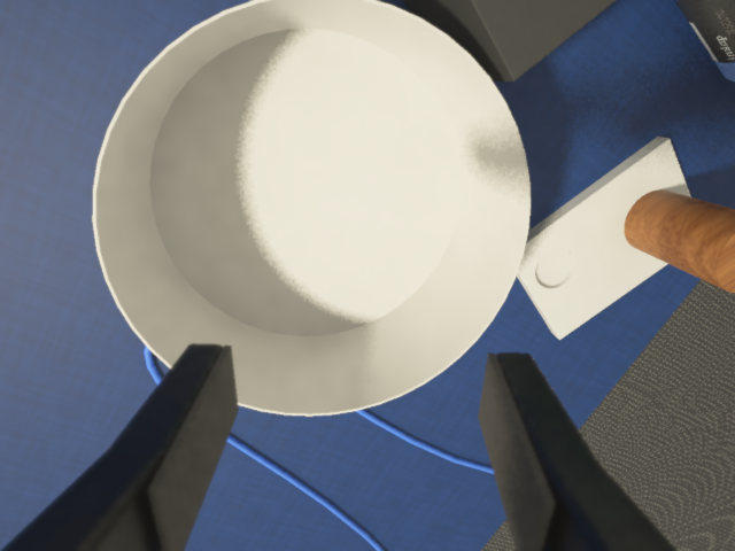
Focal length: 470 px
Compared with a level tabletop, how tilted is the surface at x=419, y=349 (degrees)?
87°
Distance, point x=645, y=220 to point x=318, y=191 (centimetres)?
18.4 centimetres
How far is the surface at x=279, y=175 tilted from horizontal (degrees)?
0°
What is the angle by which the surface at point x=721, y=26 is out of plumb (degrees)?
17°
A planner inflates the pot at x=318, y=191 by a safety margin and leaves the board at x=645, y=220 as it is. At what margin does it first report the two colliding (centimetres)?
3.5 centimetres
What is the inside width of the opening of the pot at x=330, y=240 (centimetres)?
16.8 centimetres
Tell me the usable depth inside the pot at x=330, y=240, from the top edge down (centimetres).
6.5 centimetres
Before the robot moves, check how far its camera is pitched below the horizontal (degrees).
65°
